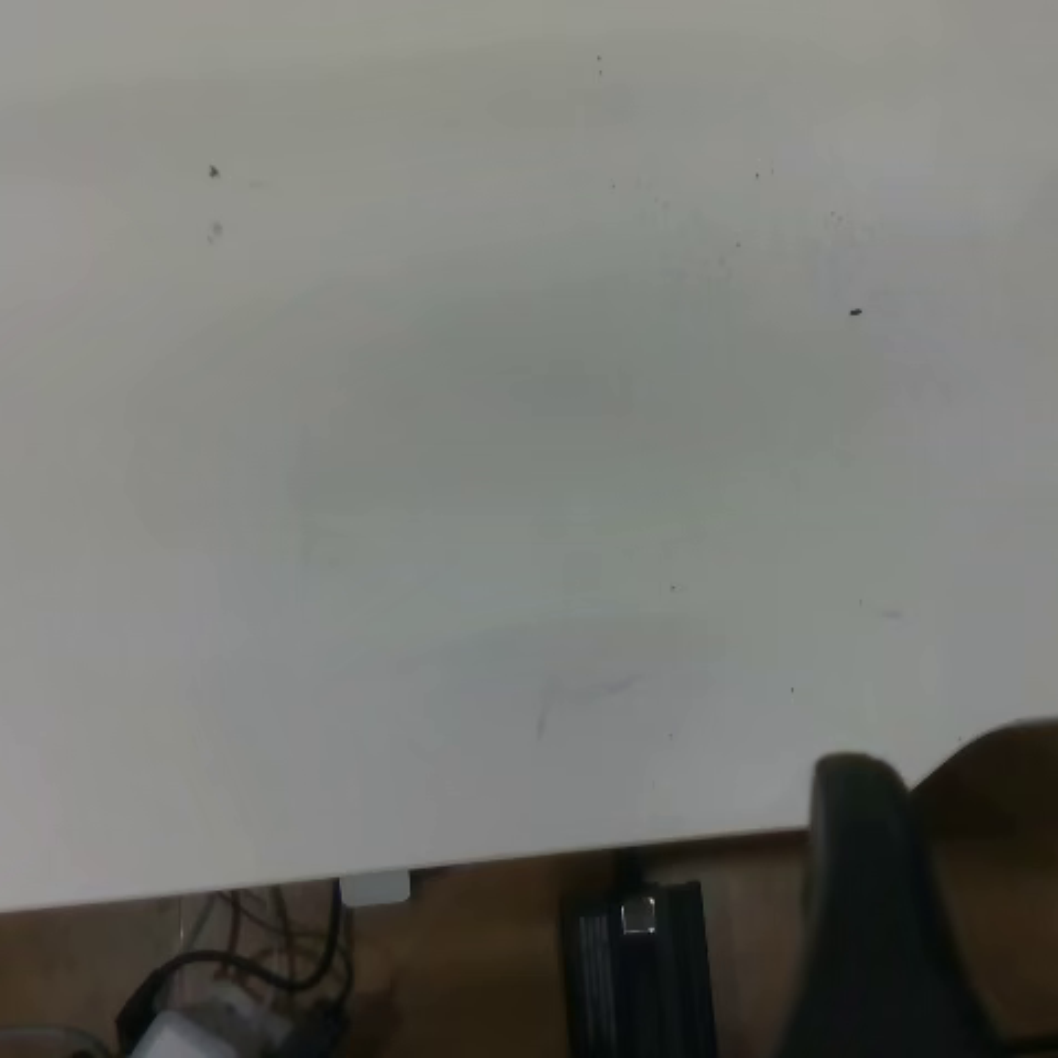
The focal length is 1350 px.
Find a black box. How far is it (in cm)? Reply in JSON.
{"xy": [633, 968], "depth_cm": 120.4}
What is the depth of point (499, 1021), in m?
1.245
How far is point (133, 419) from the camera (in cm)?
42.6
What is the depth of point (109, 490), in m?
0.421
